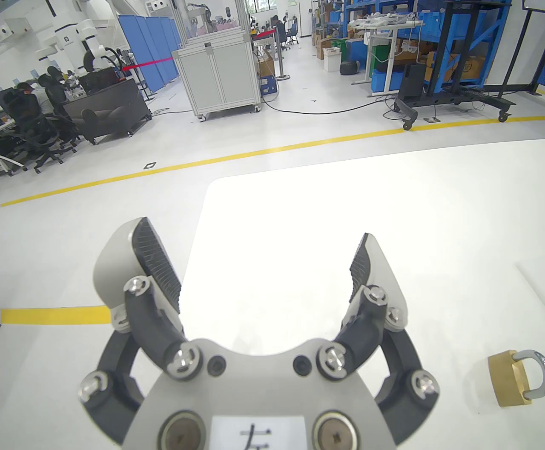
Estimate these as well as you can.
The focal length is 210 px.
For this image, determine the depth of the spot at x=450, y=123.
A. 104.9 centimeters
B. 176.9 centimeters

B.

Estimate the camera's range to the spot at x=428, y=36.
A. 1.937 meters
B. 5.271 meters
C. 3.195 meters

A.

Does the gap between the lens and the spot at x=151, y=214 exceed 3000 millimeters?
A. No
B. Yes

A.

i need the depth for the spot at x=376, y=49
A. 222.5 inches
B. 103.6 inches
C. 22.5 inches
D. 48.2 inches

B.

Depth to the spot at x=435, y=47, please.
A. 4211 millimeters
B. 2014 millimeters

B.

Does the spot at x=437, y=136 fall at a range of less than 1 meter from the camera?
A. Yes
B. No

B.

